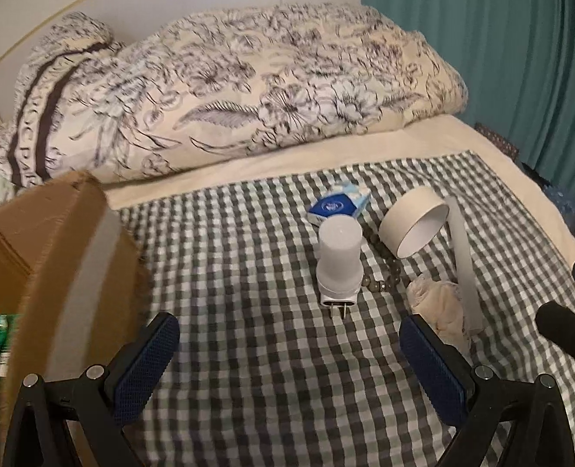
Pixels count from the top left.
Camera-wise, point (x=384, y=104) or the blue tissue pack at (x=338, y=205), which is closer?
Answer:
blue tissue pack at (x=338, y=205)
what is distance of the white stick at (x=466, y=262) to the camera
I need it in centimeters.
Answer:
25.7
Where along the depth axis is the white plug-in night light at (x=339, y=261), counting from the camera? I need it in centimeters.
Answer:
19.8
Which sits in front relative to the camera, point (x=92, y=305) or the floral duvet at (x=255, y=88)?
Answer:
point (x=92, y=305)
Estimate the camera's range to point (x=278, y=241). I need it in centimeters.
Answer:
31.2
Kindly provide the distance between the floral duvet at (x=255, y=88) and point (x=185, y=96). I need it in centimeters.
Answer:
11.4
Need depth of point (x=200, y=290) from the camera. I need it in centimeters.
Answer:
27.1
